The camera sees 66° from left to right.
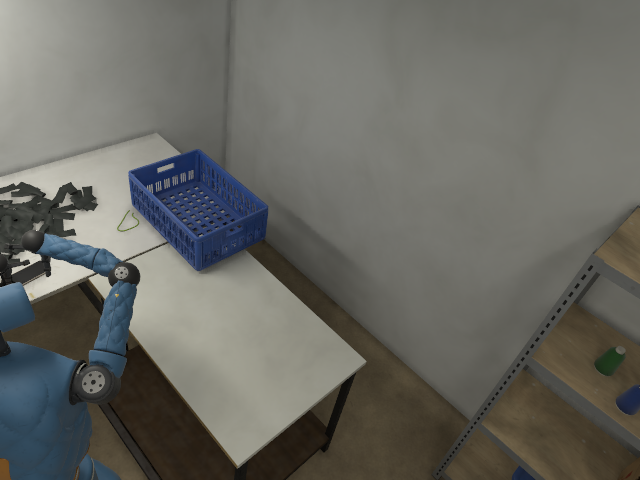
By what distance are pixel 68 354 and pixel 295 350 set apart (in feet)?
4.554

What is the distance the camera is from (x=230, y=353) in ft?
6.070

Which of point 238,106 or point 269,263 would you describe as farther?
point 269,263

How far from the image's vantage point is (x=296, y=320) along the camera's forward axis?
2.013 metres

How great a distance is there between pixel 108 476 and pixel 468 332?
1701 millimetres

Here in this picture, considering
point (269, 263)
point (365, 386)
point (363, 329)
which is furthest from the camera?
point (269, 263)

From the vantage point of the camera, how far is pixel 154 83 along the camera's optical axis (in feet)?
8.768

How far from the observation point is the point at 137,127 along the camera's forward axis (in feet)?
9.042

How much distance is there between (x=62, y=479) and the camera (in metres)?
1.390

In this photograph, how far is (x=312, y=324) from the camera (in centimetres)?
201.1

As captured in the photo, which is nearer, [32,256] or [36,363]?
[36,363]

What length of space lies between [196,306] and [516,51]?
1522 mm

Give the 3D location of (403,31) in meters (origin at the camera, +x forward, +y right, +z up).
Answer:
(2.021, 0.341, 0.850)

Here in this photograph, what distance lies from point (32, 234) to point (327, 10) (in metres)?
1.565

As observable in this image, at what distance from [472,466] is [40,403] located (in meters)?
1.923

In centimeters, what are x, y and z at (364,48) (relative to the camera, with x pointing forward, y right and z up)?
(219.4, 19.7, 84.8)

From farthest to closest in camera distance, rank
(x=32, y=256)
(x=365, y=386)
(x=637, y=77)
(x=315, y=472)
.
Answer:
(x=365, y=386), (x=315, y=472), (x=32, y=256), (x=637, y=77)

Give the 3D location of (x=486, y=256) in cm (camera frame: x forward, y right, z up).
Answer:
(216.0, 72.6, -7.2)

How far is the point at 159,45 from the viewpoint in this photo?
256.6 centimetres

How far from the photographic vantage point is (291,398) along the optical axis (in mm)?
1753

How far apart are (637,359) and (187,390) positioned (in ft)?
5.233

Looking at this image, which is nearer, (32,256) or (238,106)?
(32,256)

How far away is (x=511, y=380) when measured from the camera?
1801 millimetres
